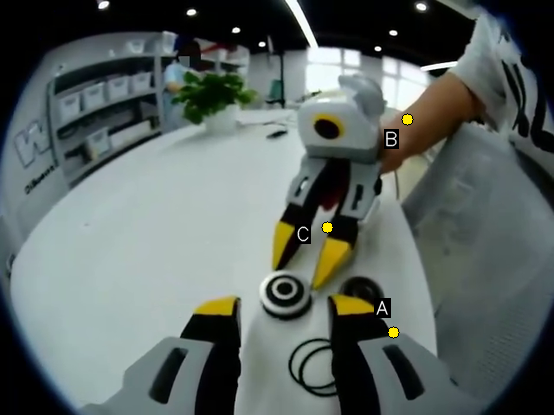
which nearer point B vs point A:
Point A
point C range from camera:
22.7 cm
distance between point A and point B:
25.0 cm
